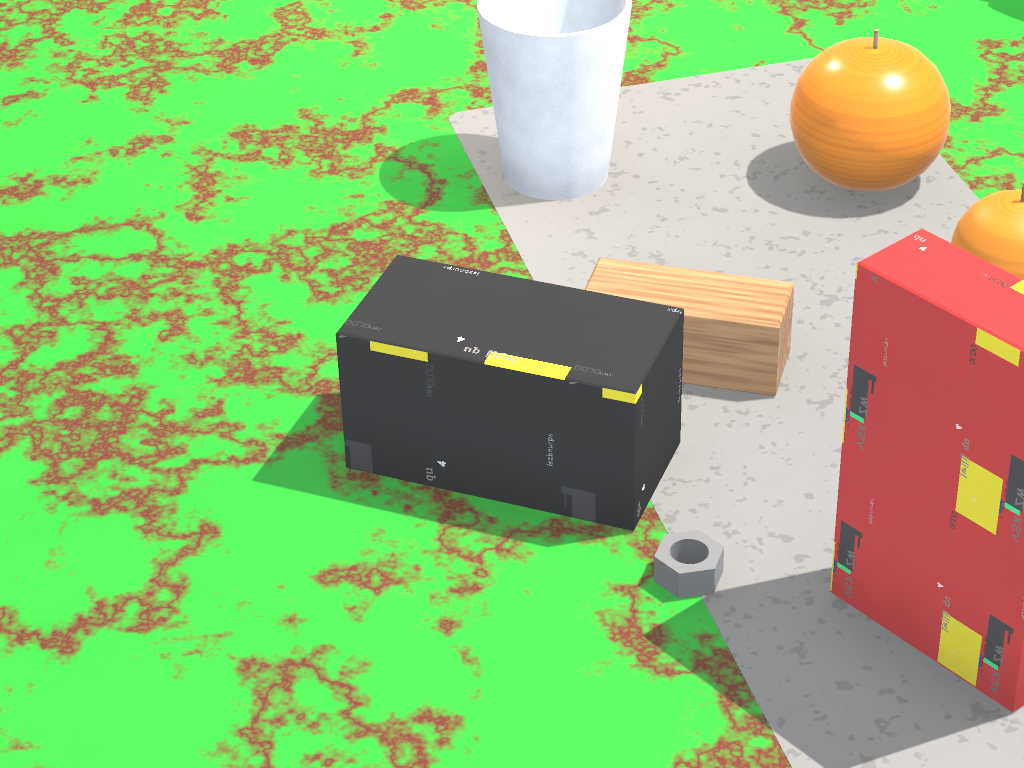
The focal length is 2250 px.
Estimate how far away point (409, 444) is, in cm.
97.6
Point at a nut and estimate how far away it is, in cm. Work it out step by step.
Position in the image: (688, 564)
Edges: (654, 564), (722, 564)
Span in pixels = 722 - 654 = 68 px
True span ≈ 2.8 cm
Depth = focal length * true span / span in pixels = 2250 * 2.8 / 68 = 92.6 cm
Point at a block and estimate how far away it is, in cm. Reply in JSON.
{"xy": [717, 320], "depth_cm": 101.9}
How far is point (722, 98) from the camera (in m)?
1.27
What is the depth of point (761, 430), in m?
1.01
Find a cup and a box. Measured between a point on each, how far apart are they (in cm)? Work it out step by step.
Cup: pixel (555, 90), depth ≈ 113.6 cm
Box: pixel (512, 389), depth ≈ 93.7 cm
Gap across the image ≈ 15.2 cm
Depth gap = 113.6 - 93.7 = 19.9 cm
Straight-line distance = sqrt(gap across the image^2 + depth gap^2) = sqrt(15.2^2 + 19.9^2) = 25.0 cm
